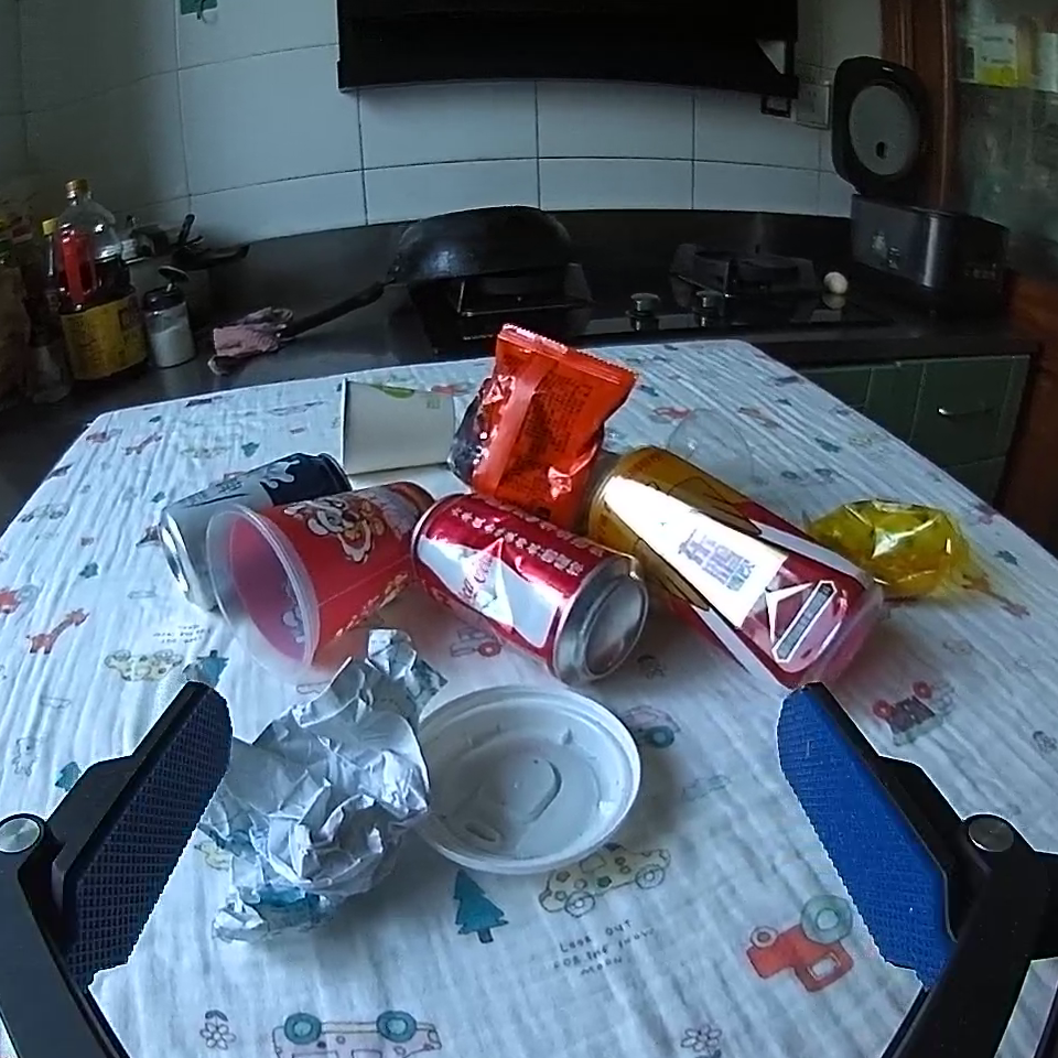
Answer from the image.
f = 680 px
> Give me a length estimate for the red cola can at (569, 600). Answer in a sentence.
I'd say 12 centimeters.
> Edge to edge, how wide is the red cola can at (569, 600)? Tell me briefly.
About 5 centimeters across.
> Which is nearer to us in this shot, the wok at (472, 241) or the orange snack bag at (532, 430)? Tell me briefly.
The orange snack bag, it seems.
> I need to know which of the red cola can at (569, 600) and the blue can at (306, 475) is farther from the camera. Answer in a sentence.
The blue can is the farther one.
